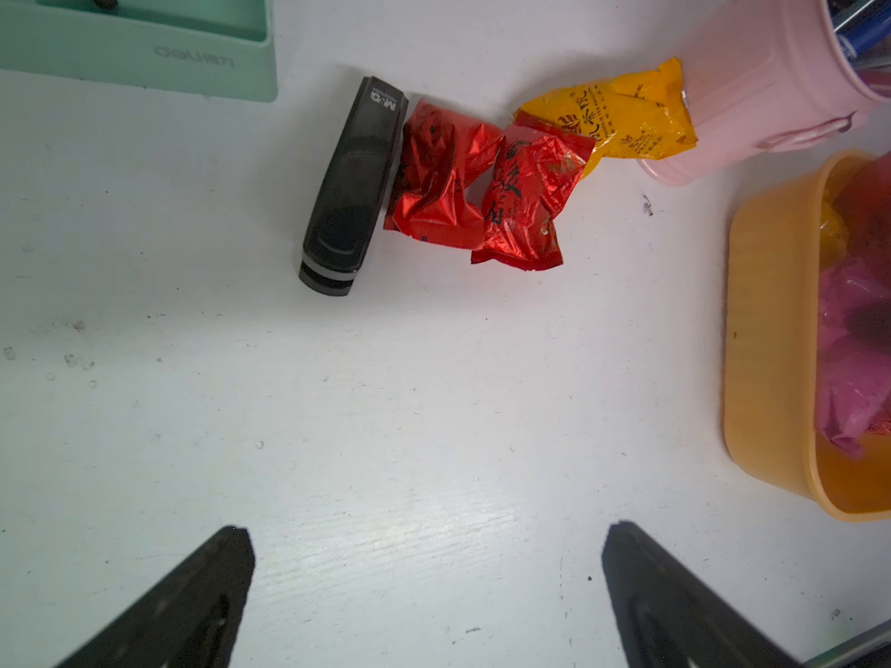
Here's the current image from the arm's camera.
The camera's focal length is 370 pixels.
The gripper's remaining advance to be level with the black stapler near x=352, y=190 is 12.4 cm.
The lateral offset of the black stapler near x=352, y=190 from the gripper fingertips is 3.8 cm to the left.
